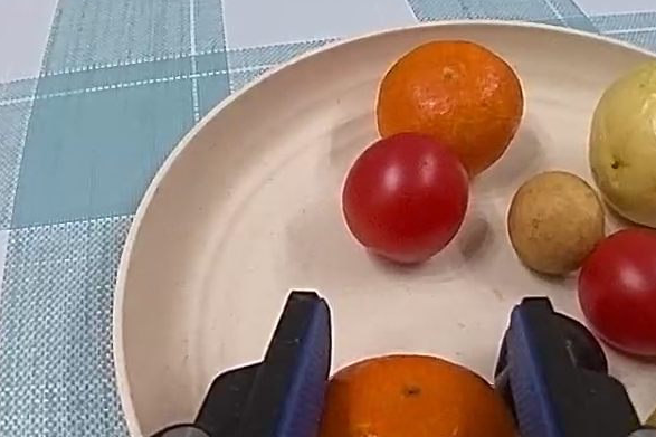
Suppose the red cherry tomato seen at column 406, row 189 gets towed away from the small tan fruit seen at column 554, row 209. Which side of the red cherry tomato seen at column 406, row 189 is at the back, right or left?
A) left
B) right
B
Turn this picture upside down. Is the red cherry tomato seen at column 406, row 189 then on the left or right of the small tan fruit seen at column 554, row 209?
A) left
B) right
B
